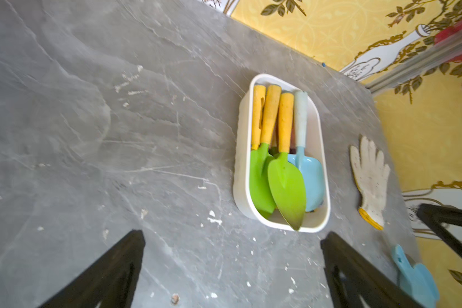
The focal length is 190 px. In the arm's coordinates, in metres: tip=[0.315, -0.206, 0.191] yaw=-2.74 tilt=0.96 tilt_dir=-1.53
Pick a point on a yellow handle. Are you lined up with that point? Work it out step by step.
Yellow handle: at (259, 90)
Going straight down, the gripper lands at: (166, 230)
Offset right in the picture ≈ 0.122 m
Offset up in the picture ≈ 0.207 m
Picture right, in the arm's axes = (cos(yaw), sin(yaw)) = (cos(-2.74), sin(-2.74)) = (-0.920, -0.391)
Picture up, in the arm's axes = (-sin(yaw), cos(yaw)) = (0.391, -0.920)
Move = offset right * picture right + offset up * picture up = 0.122 * (-0.920, -0.391) + 0.207 * (0.391, -0.920) = (-0.031, -0.238) m
Goal = tip + move = (0.315, -0.206) + (-0.031, -0.238) = (0.284, -0.444) m
Length of the move = sqrt((-0.031)^2 + (-0.238)^2) = 0.240 m
Lined up (within 0.02 m)? 0.240 >= 0.02, so no
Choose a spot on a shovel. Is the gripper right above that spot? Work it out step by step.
Shovel: at (309, 166)
Going straight down, the gripper lands at: (166, 230)
Offset right in the picture ≈ 0.225 m
Offset up in the picture ≈ 0.093 m
Picture right, in the arm's axes = (cos(yaw), sin(yaw)) = (cos(-2.74), sin(-2.74)) = (-0.920, -0.391)
Picture up, in the arm's axes = (-sin(yaw), cos(yaw)) = (0.391, -0.920)
Move = offset right * picture right + offset up * picture up = 0.225 * (-0.920, -0.391) + 0.093 * (0.391, -0.920) = (-0.171, -0.174) m
Goal = tip + move = (0.315, -0.206) + (-0.171, -0.174) = (0.144, -0.380) m
Length of the move = sqrt((-0.171)^2 + (-0.174)^2) = 0.244 m
Lined up (within 0.02 m)? 0.244 >= 0.02, so no
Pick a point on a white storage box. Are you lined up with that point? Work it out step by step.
White storage box: at (315, 220)
Going straight down, the gripper lands at: (166, 230)
Offset right in the picture ≈ 0.219 m
Offset up in the picture ≈ 0.010 m
Picture right, in the arm's axes = (cos(yaw), sin(yaw)) = (cos(-2.74), sin(-2.74)) = (-0.920, -0.391)
Picture up, in the arm's axes = (-sin(yaw), cos(yaw)) = (0.391, -0.920)
Move = offset right * picture right + offset up * picture up = 0.219 * (-0.920, -0.391) + 0.010 * (0.391, -0.920) = (-0.198, -0.095) m
Goal = tip + move = (0.315, -0.206) + (-0.198, -0.095) = (0.117, -0.301) m
Length of the move = sqrt((-0.198)^2 + (-0.095)^2) = 0.220 m
Lined up (within 0.02 m)? 0.220 >= 0.02, so no
